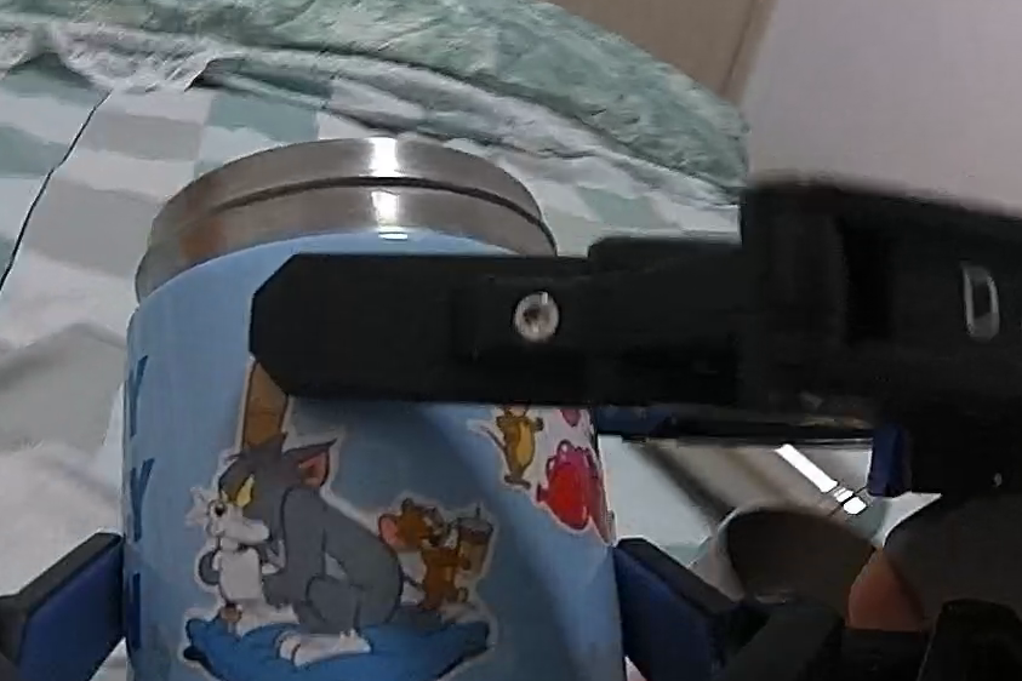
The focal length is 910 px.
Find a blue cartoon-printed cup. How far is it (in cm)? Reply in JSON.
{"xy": [367, 597], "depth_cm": 11.2}
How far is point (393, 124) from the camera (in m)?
0.928
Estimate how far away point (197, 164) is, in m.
0.680
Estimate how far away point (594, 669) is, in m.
0.118
